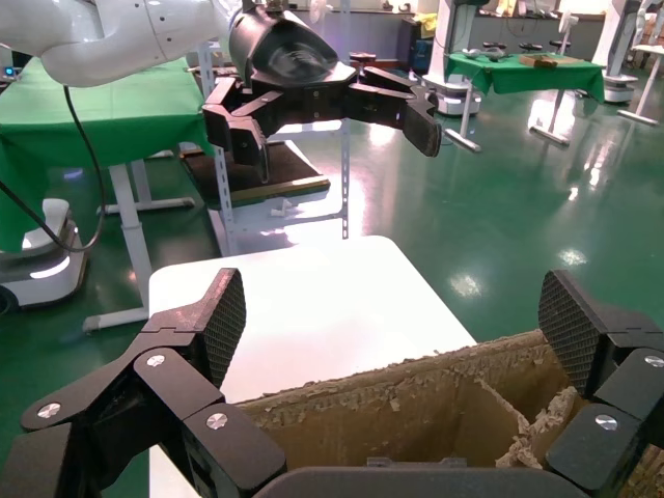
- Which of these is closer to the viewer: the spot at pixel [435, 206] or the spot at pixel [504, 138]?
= spot at pixel [435, 206]
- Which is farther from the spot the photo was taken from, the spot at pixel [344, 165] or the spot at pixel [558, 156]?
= spot at pixel [558, 156]
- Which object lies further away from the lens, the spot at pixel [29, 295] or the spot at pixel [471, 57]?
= spot at pixel [471, 57]
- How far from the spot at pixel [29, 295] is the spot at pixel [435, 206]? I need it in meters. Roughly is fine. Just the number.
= 2.2
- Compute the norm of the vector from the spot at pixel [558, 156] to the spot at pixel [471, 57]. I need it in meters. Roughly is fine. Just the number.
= 1.1
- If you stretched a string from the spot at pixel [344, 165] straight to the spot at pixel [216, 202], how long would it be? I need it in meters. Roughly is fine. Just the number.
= 0.5
